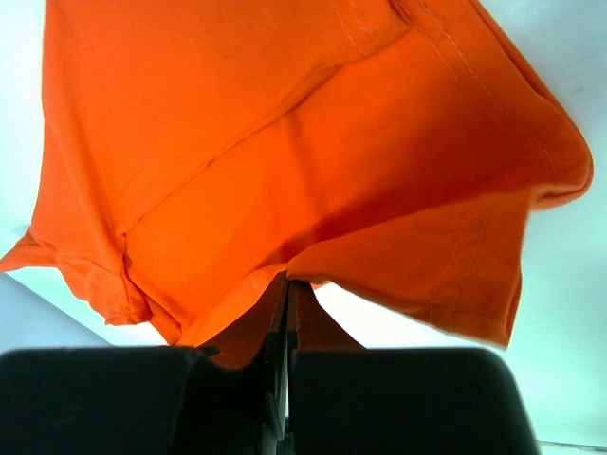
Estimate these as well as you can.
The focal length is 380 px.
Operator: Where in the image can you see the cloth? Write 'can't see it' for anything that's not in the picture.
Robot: column 313, row 179
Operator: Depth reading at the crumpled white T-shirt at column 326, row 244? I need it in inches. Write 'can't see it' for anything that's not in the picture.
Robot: can't see it
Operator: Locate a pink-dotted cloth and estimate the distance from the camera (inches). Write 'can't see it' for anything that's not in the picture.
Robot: can't see it
